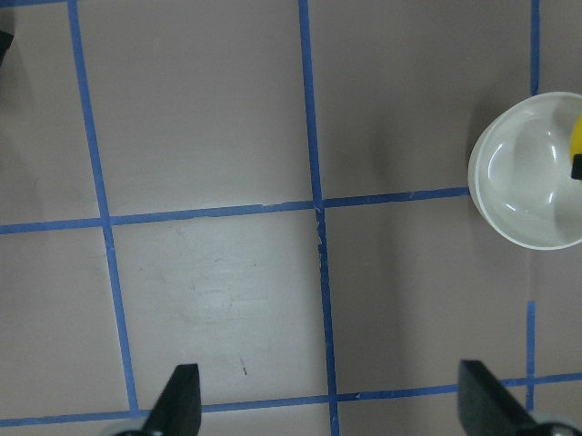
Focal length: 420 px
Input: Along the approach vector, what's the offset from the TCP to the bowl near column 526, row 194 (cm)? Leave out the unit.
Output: 32.1
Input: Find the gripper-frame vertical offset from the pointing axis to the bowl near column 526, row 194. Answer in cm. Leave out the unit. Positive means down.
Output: -5.0
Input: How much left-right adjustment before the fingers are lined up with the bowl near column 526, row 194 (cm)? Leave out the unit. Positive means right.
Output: 24.5
